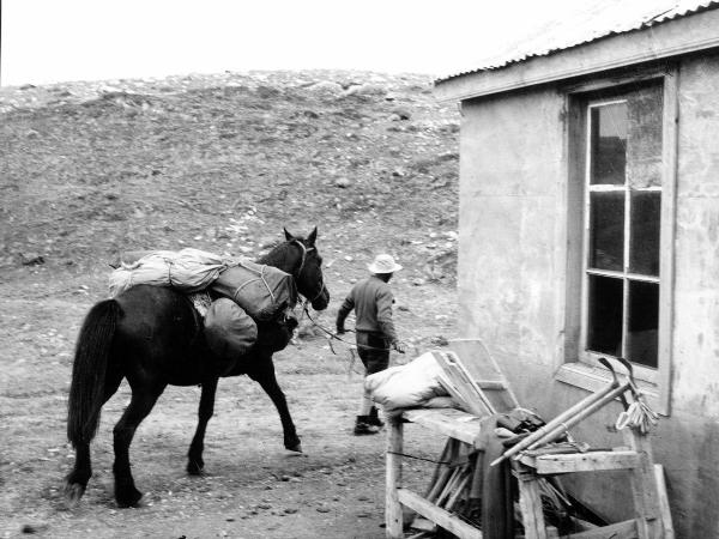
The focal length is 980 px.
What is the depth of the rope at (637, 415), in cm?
474.2
